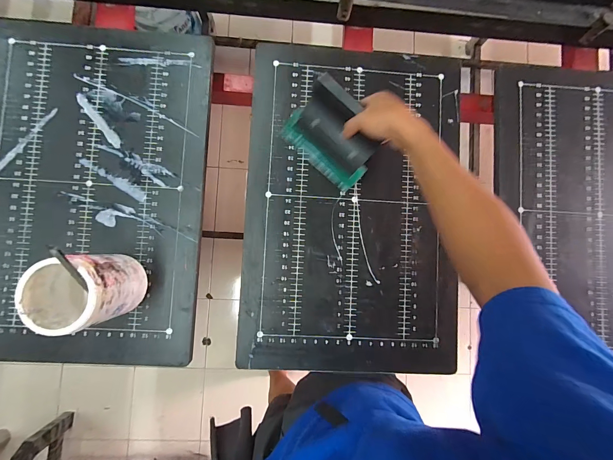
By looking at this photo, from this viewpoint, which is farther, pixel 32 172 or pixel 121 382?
pixel 121 382

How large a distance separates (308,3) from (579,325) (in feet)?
2.214

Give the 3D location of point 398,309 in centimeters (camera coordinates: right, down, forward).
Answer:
(16.8, 14.6, 54.0)

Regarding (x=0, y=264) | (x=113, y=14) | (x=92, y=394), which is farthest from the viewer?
(x=92, y=394)

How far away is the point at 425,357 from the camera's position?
0.537m

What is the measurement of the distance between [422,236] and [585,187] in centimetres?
34.9

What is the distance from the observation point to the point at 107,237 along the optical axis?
1.701ft

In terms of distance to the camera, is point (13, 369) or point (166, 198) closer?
point (166, 198)

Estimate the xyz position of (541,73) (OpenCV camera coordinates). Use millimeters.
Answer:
(533, -354, 667)

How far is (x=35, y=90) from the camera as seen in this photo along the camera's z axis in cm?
53.2

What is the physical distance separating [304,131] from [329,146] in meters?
0.054

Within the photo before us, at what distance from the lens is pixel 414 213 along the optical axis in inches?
21.73

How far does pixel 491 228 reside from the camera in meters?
0.326

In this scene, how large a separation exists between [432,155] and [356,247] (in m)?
0.223

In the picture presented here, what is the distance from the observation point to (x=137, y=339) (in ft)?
1.678

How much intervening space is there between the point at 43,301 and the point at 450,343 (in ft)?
2.159

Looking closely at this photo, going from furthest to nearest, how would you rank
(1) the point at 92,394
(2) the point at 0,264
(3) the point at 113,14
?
1. (1) the point at 92,394
2. (3) the point at 113,14
3. (2) the point at 0,264

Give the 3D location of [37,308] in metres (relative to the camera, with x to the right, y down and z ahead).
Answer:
(-0.370, 0.108, 0.404)

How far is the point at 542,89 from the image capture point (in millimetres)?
591

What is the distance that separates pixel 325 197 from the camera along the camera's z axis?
54.5cm

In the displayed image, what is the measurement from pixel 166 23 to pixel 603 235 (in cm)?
164.1

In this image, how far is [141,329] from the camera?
1.684 feet
